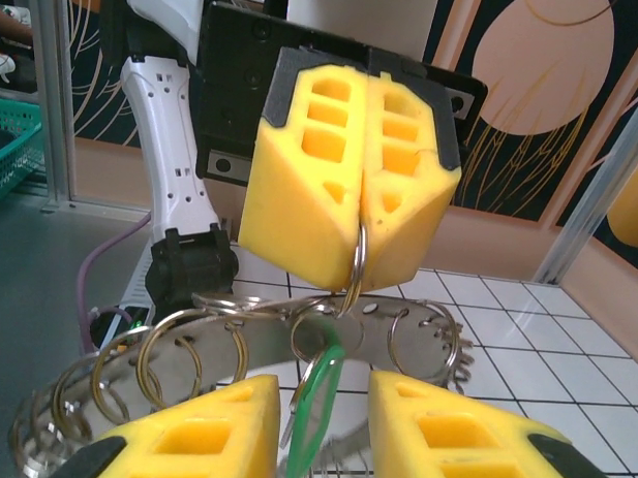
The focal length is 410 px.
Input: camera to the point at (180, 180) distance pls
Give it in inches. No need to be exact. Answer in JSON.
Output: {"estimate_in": 17}
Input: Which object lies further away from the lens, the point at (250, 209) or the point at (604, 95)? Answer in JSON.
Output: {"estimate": "point at (604, 95)"}
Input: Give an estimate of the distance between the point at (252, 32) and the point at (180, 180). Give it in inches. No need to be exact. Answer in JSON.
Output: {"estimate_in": 13}
